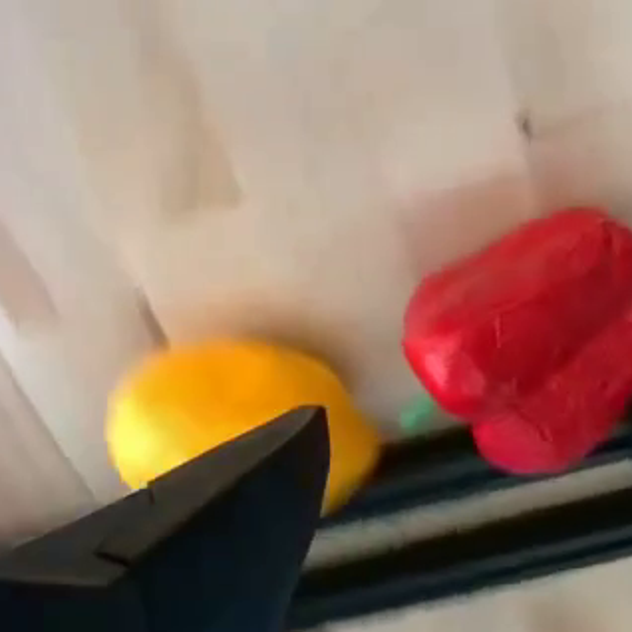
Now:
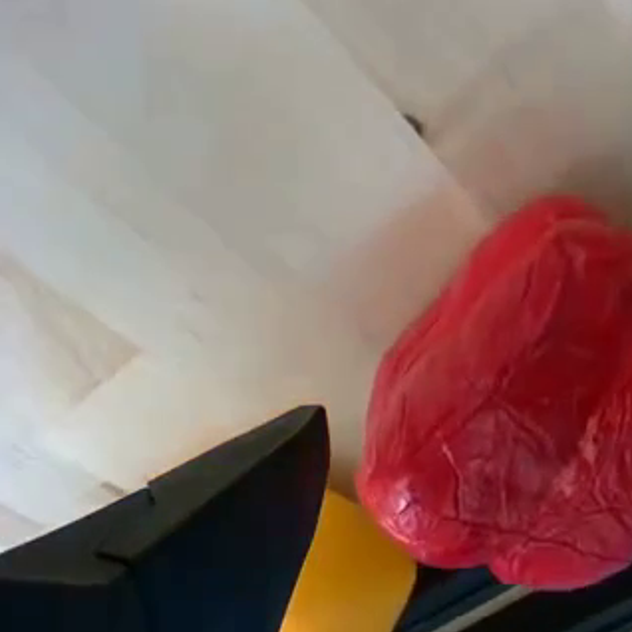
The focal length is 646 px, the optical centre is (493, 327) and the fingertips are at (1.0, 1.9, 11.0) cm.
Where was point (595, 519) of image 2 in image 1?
[560, 419]
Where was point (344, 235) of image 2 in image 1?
[435, 179]
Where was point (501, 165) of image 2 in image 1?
[562, 179]
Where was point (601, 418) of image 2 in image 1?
[590, 349]
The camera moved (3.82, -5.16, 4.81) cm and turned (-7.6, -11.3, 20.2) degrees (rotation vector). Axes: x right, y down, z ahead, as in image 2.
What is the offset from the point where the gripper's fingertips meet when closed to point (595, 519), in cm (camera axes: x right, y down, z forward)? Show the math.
In image 1: (560, 419)
Lens distortion: small
Without the rotation = (560, 419) rotated by (7.6, 11.3, -20.2) degrees = (704, 284)
Disparity in y = 284 - 519 = -235 px
Pixels from centre = 284 - 327 = -43 px
Depth = (focal length · move down - pixels from centre · move ahead) / disparity = (646 · (-5.16) - (-43) · 4.81) / (-235) = (-3333.36 - (-206.83)) / (-235) = -3126.53 / (-235) = 13.3 cm
Right of the camera = (x - centre x) · depth / focal length = (595 - 493) · 13.3 / 646 = 2.1 cm
Down from the camera = (y - centre y) · depth / focal length = (519 - 327) · 13.3 / 646 = 4.0 cm
From the fingertips = (right, down, depth) - fingertips = (2.1, 4.0, 13.3) - (1.0, 1.9, 11.0) = (1.1, 2.1, 2.3) cm
Would the fingertips close on that exact spot? no
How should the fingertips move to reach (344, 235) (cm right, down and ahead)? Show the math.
In image 1: (435, 179)
Lens distortion: small
Without the rotation = (435, 179) rotated by (7.6, 11.3, -20.2) degrees = (496, 96)
Disparity in x = 496 - 344 = 152 px
Pixels from centre = 496 - 493 = 3 px
Depth = (focal length · move right - pixels from centre · move ahead) / disparity = (646 · 3.82 - 3 · 4.81) / 152 = (2467.72 - 14.43) / 152 = 2453.29 / 152 = 16.1 cm
Right of the camera = (x - centre x) · depth / focal length = (344 - 493) · 16.1 / 646 = -3.7 cm
Down from the camera = (y - centre y) · depth / focal length = (235 - 327) · 16.1 / 646 = -2.3 cm
From the fingertips = (right, down, depth) - fingertips = (-3.7, -2.3, 16.1) - (1.0, 1.9, 11.0) = (-4.7, -4.2, 5.1) cm
Would the fingertips close on that exact spot? no
